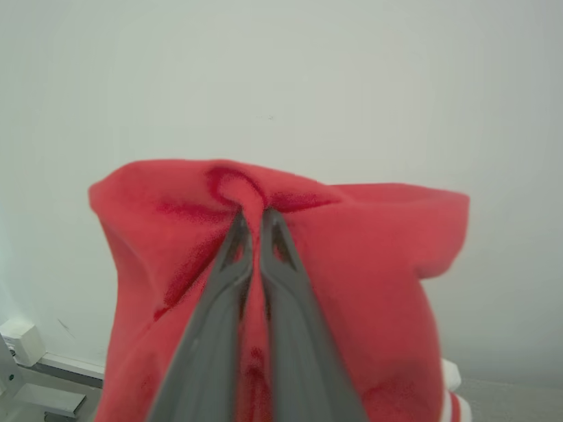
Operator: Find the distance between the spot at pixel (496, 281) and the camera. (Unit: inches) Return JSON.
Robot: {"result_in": 17.2}
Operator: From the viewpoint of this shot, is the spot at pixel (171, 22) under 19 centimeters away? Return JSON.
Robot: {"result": false}
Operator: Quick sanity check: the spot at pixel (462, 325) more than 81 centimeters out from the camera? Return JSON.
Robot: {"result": false}
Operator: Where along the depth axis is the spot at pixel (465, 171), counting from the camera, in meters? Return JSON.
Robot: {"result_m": 0.407}
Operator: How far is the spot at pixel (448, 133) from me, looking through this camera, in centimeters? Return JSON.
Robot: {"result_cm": 39.8}
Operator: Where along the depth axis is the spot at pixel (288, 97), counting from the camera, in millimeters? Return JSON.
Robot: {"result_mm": 422}
